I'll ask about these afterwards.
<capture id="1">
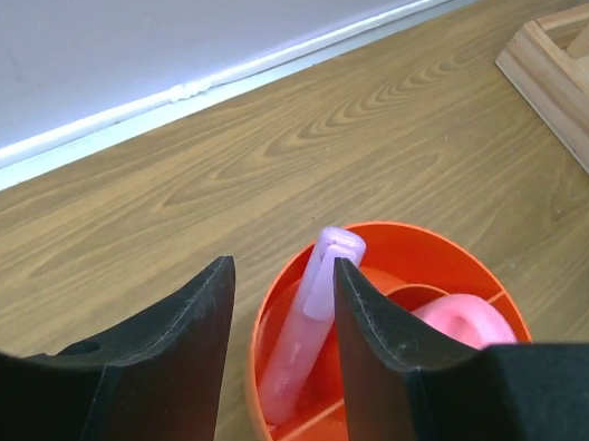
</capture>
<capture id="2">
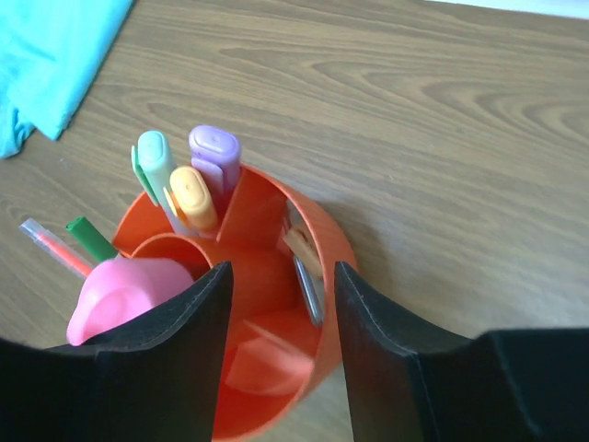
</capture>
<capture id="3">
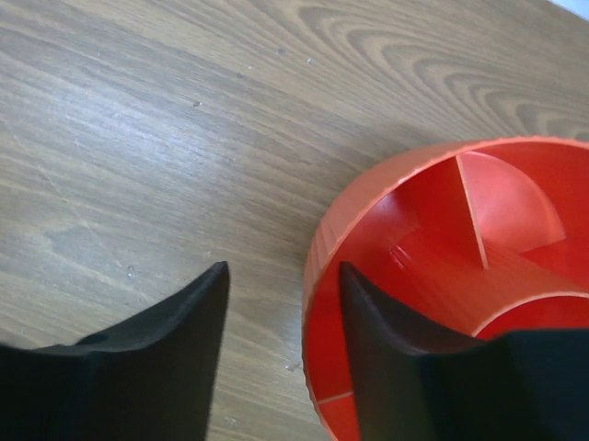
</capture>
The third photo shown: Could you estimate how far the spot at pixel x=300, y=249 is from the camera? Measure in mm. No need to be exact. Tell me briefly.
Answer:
The spot at pixel x=300, y=249 sits 220 millimetres from the camera.
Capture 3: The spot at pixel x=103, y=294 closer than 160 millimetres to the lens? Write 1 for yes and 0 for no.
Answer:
0
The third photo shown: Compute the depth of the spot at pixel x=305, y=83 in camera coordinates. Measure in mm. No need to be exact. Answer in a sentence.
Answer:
The z-distance from the camera to the spot at pixel x=305, y=83 is 204 millimetres.
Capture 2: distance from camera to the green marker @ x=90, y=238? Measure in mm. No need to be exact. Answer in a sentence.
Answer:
The distance between the lens and the green marker @ x=90, y=238 is 205 millimetres.
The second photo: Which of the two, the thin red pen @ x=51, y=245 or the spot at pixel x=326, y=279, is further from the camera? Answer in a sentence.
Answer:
From the camera's viewpoint, the farther of the thin red pen @ x=51, y=245 and the spot at pixel x=326, y=279 is the thin red pen @ x=51, y=245.
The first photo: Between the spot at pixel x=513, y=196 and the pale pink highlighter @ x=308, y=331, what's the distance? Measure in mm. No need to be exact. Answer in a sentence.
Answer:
From the spot at pixel x=513, y=196 to the pale pink highlighter @ x=308, y=331 it is 270 millimetres.
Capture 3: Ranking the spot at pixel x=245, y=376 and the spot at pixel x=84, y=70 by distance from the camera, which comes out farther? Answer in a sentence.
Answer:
Out of the spot at pixel x=245, y=376 and the spot at pixel x=84, y=70, the one further from the camera is the spot at pixel x=245, y=376.
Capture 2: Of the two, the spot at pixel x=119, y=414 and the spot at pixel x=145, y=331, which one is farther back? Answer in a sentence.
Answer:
As for the spot at pixel x=119, y=414 and the spot at pixel x=145, y=331, the farther away is the spot at pixel x=145, y=331.
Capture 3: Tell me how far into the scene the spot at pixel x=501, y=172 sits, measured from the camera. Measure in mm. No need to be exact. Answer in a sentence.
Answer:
From where the picture was taken, the spot at pixel x=501, y=172 is about 192 millimetres away.
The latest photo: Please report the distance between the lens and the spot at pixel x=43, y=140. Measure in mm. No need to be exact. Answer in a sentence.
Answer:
The spot at pixel x=43, y=140 lies at roughly 204 millimetres from the camera.
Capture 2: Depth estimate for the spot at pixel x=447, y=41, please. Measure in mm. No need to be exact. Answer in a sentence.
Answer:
The spot at pixel x=447, y=41 appears at a camera distance of 251 millimetres.
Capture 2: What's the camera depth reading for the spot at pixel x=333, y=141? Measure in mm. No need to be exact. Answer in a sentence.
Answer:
Seen from the camera, the spot at pixel x=333, y=141 lies at a depth of 276 millimetres.
